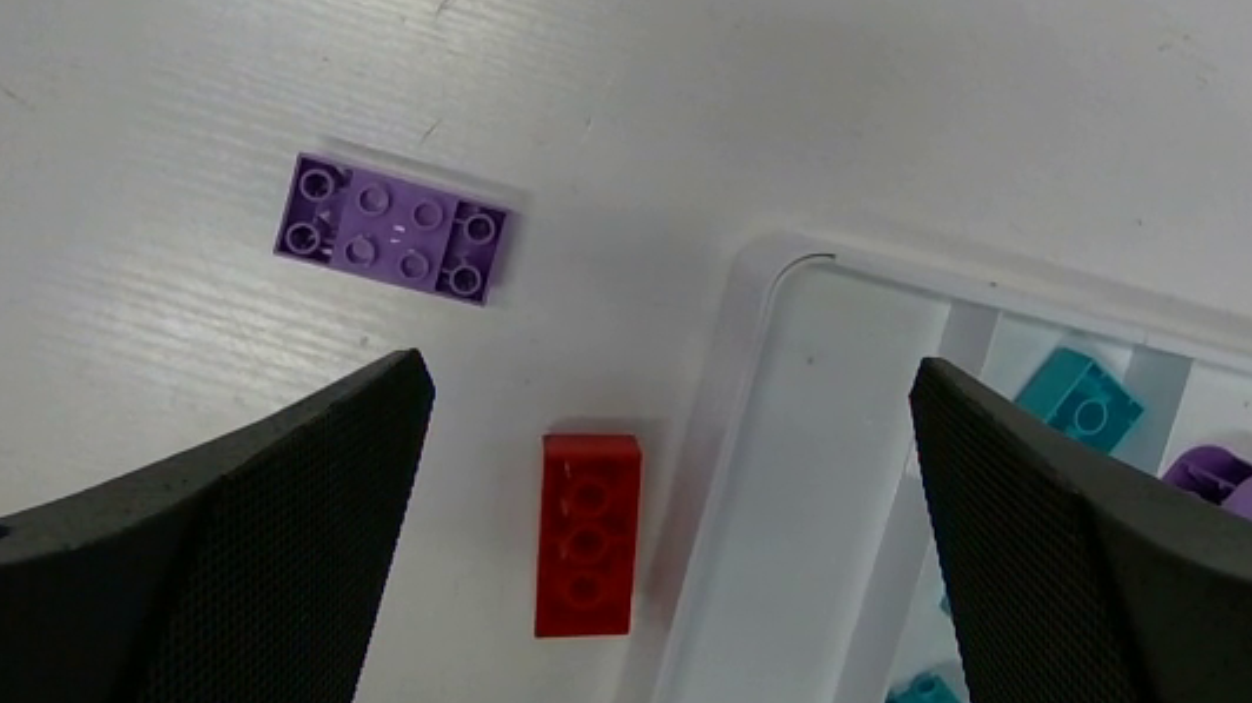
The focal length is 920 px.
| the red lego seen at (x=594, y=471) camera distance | 29.8 cm |
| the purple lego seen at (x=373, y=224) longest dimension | 6.2 cm |
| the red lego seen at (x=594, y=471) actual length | 6.7 cm |
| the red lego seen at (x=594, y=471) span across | 3.1 cm |
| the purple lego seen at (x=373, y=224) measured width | 3.1 cm |
